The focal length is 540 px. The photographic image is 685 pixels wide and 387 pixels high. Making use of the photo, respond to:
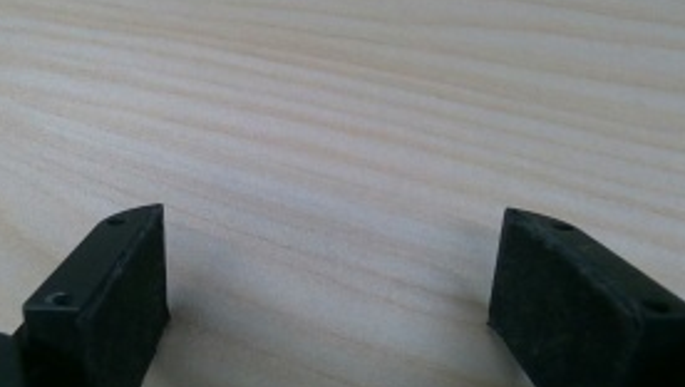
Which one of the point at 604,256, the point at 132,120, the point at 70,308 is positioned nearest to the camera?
the point at 70,308

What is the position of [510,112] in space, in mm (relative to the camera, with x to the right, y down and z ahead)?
(40, -20, 137)

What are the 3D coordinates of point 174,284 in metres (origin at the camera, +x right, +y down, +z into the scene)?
(-0.034, 0.018, 0.105)

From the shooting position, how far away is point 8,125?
0.120 m

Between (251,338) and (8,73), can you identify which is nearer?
(251,338)

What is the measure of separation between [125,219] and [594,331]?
0.067 meters

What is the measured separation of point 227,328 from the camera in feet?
0.335

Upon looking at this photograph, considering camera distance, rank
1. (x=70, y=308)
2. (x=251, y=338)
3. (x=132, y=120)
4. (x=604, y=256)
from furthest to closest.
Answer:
(x=132, y=120) > (x=251, y=338) > (x=604, y=256) > (x=70, y=308)

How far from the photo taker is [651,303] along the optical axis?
0.066m

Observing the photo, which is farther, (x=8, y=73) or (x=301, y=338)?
(x=8, y=73)

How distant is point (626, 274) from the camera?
72 mm

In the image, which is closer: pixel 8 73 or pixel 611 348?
pixel 611 348

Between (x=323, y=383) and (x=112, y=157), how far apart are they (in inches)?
2.70

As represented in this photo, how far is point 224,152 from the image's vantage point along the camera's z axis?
123mm

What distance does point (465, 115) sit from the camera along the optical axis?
0.444 feet

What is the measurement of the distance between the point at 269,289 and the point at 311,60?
0.206 feet

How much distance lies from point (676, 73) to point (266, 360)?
0.416 feet

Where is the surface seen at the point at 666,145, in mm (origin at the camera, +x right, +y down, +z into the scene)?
(75, -11, 136)

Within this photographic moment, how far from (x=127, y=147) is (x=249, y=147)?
0.028m

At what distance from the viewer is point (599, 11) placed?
159 mm

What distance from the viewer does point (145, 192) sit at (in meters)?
0.115

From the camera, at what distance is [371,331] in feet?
0.345

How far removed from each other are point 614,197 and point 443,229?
40mm
